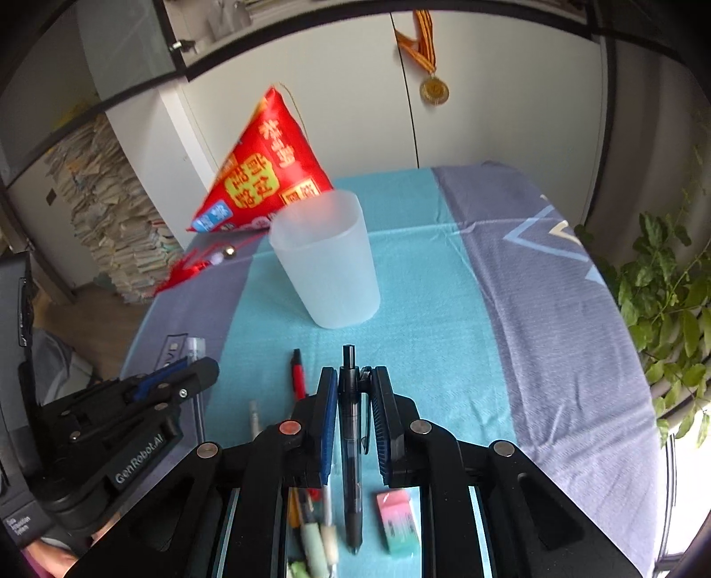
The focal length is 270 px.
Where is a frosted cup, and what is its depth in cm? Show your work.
Position in the image: (309, 227)
Endpoints: (308, 197), (341, 327)
Span in pixels = sqrt((341 - 308)^2 + (327 - 197)^2) = 134 px
Physical span: about 11.3 cm
Depth = focal length * physical span / span in pixels = 270 * 11.3 / 134 = 22.8 cm
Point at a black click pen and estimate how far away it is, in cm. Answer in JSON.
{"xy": [349, 396], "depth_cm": 10.9}
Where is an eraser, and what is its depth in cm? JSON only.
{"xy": [393, 504], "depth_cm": 13.3}
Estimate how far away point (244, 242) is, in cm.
36.7
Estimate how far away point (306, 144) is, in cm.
30.9
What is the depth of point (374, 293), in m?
0.228
